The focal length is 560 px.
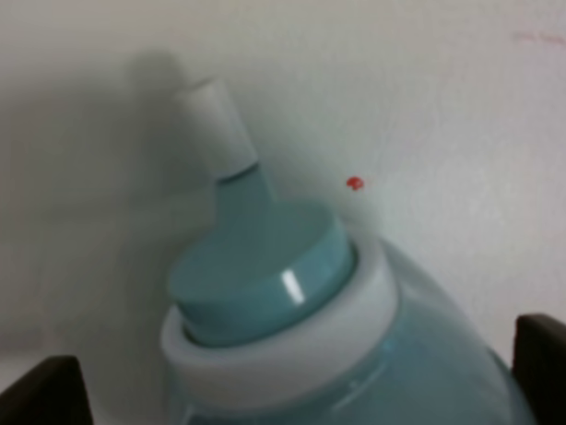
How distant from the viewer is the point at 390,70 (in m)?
0.131

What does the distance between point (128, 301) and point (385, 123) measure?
0.262 ft

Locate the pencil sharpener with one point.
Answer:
(297, 317)

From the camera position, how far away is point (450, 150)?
13.9 centimetres

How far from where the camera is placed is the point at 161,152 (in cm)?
13.9

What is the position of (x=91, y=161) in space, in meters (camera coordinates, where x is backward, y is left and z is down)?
(-0.138, 0.046, -0.012)

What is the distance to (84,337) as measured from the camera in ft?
0.484

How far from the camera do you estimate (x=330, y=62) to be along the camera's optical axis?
12.9cm

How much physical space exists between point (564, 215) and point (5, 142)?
142mm

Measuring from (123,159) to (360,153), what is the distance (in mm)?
58

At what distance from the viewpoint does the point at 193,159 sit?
14.1cm

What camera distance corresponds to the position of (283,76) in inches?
5.09

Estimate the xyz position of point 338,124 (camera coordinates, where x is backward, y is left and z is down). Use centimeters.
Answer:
(-13.3, -1.3, -2.1)

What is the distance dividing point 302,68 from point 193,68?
25mm

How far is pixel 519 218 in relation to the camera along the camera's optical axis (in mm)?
147
